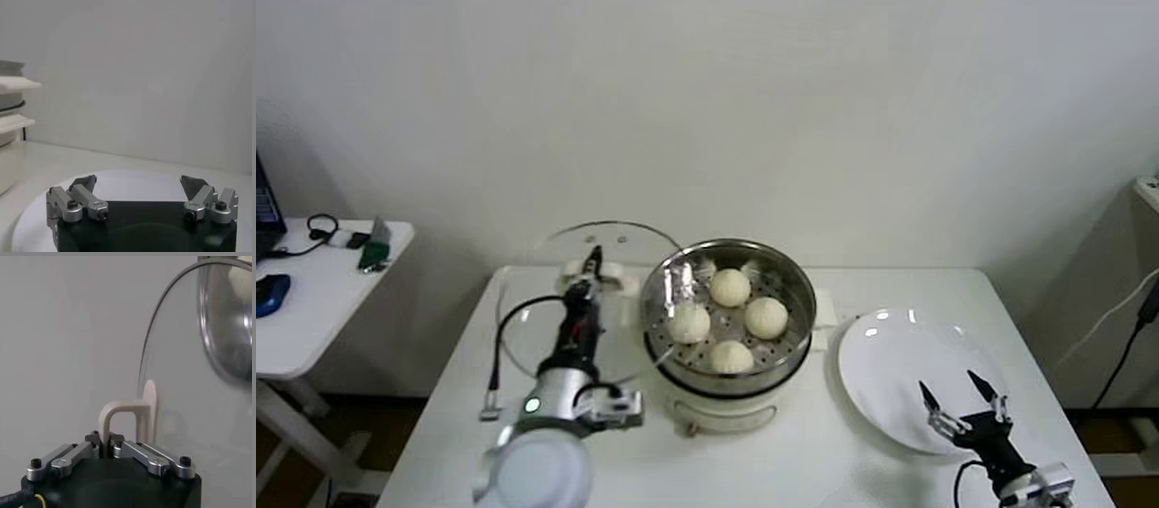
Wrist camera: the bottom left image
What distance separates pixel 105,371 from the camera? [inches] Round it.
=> 22 in, roughly.
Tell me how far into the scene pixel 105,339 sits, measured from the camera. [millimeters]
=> Estimated at 545 mm.
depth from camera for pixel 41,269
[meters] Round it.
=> 0.52 m from the camera.
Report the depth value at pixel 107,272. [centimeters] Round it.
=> Around 53 cm.
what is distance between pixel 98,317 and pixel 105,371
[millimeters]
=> approx 131 mm
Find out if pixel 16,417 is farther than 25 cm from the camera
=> yes
